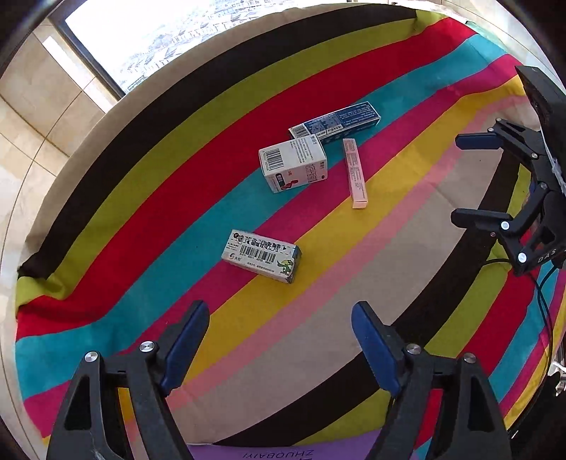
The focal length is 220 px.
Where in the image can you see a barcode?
(261, 255)

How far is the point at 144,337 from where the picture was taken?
21.7cm

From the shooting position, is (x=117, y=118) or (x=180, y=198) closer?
(x=117, y=118)

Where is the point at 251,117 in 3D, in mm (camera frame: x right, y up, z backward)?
(-38, 160, -250)

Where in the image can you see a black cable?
[545, 311]

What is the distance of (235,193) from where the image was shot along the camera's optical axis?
24.9 cm

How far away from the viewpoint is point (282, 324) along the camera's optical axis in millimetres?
198

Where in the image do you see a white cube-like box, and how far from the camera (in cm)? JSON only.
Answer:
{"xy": [293, 165], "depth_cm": 21.0}

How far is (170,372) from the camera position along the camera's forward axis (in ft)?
0.201

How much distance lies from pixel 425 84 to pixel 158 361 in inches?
19.34

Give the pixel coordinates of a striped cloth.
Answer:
(318, 311)

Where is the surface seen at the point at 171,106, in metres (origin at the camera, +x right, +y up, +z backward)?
(-0.130, 0.159, -0.198)

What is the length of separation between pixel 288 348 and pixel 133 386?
0.539 feet

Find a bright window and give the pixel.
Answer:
(169,32)

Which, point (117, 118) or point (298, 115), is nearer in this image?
point (117, 118)

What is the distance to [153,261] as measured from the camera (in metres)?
0.242

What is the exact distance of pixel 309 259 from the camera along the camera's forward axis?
21.3cm

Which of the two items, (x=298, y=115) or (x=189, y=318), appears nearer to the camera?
(x=189, y=318)

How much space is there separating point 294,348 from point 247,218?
0.475 feet

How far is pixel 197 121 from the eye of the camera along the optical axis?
0.756 ft

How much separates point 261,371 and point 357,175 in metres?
0.226

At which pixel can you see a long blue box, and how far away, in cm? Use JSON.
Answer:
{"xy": [336, 122], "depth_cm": 23.8}

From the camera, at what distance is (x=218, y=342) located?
20.4 cm
